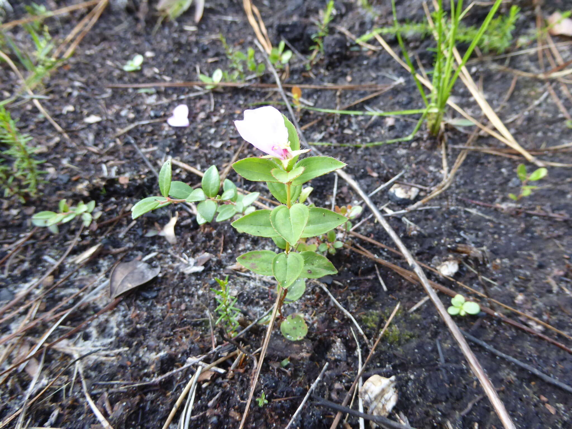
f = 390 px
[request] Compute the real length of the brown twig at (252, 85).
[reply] Looks like 18.4 centimetres.
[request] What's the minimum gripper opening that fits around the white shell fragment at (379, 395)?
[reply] I'd put it at 1.4 centimetres.
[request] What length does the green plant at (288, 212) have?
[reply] I'd say 7.7 centimetres.
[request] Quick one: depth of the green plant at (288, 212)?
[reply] Looks like 12.8 centimetres.
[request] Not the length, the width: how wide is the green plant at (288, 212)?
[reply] Roughly 3.7 centimetres.
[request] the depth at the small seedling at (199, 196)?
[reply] Its depth is about 15.1 centimetres.
